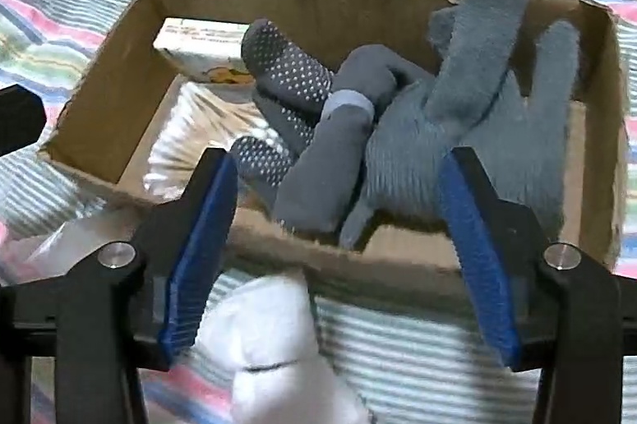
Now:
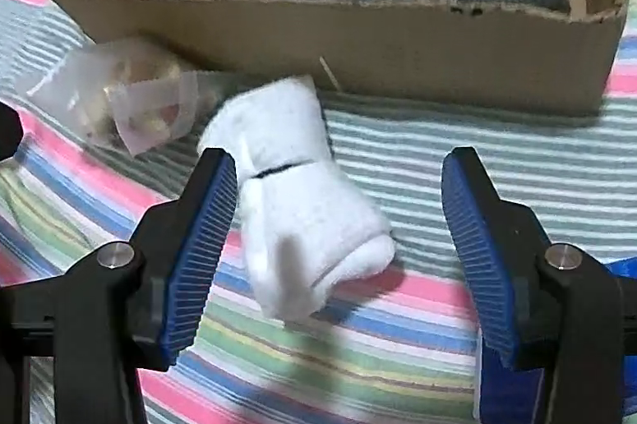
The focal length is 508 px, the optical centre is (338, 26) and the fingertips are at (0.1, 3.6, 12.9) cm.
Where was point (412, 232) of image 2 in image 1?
[394, 415]
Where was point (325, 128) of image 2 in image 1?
[314, 322]
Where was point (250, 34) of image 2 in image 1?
[241, 232]
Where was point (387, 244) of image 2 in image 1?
out of view
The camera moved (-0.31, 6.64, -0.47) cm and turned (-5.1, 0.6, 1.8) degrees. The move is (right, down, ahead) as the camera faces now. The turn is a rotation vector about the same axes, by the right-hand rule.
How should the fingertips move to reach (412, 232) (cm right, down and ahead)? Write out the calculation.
In image 1: (394, 415)
Lens distortion: too large to triangulate
Estimated depth ~ 18.5 cm
Right of the camera ~ 2.9 cm
Down from the camera ~ 8.0 cm
Offset = (right, down, depth) - fingertips = (2.9, 8.0, 18.5) - (0.1, 3.6, 12.9) = (2.8, 4.4, 5.6) cm
Would closing now pinch that exact spot? no
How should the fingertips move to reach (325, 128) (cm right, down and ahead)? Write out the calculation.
In image 1: (314, 322)
Lens distortion: too large to triangulate
Estimated depth ~ 20.2 cm
Right of the camera = (x - centre x) * depth / focal length = (325 - 338) * 20.2 / 508 = -0.5 cm
Down from the camera = (y - centre y) * depth / focal length = (128 - 26) * 20.2 / 508 = 4.1 cm
Offset = (right, down, depth) - fingertips = (-0.5, 4.1, 20.2) - (0.1, 3.6, 12.9) = (-0.6, 0.5, 7.3) cm
Would closing now pinch that exact spot? no
